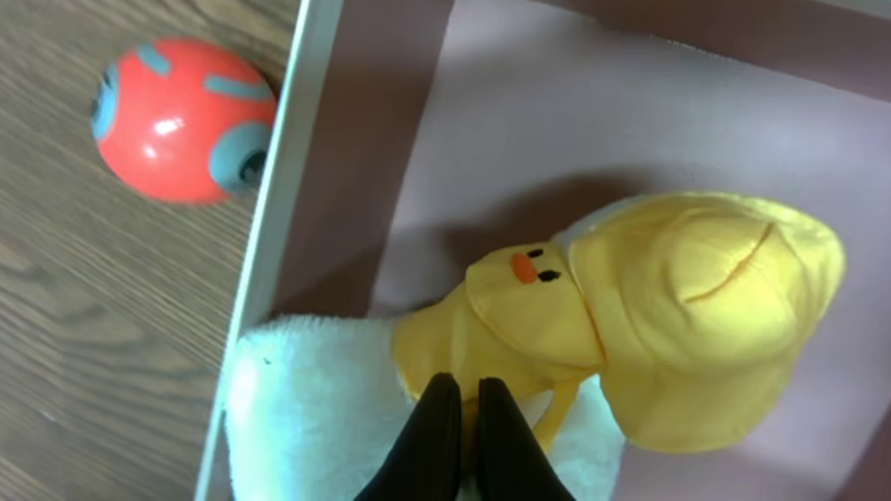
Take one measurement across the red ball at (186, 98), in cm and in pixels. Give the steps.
Actual span ~ 5.3 cm
Endpoints: (167, 199), (198, 41)
Span in the image = sqrt((198 - 167)**2 + (199 - 41)**2) = 161 px
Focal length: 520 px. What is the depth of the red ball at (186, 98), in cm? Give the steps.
Distance from the camera = focal length * actual span / span in the image = 520 * 5.3 / 161 = 17.1 cm
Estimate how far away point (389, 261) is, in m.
0.208
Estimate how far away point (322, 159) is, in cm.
13.1
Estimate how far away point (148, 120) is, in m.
0.157
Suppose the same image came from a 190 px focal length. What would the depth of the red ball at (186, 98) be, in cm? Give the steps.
Distance from the camera = focal length * actual span / span in the image = 190 * 5.3 / 161 = 6.3 cm
